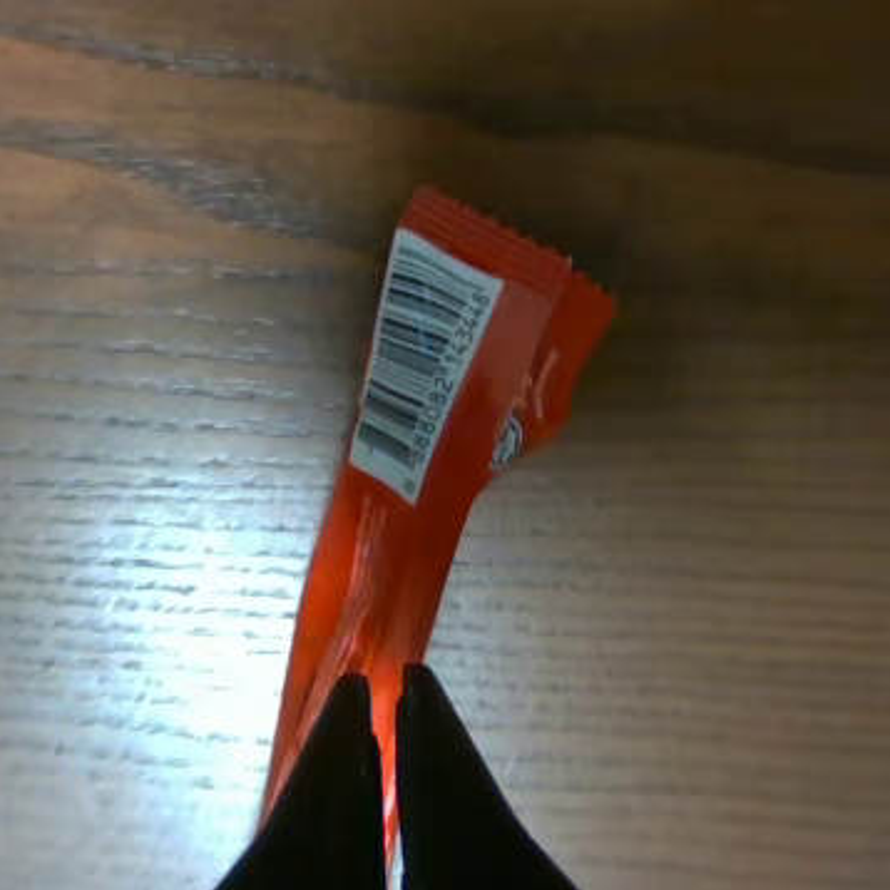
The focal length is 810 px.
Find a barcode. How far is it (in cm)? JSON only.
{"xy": [441, 294], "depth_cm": 11.5}
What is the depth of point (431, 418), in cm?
11.9
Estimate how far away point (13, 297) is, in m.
0.12
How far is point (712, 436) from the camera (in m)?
0.12
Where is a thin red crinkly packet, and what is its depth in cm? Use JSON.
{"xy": [498, 314], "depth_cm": 11.4}
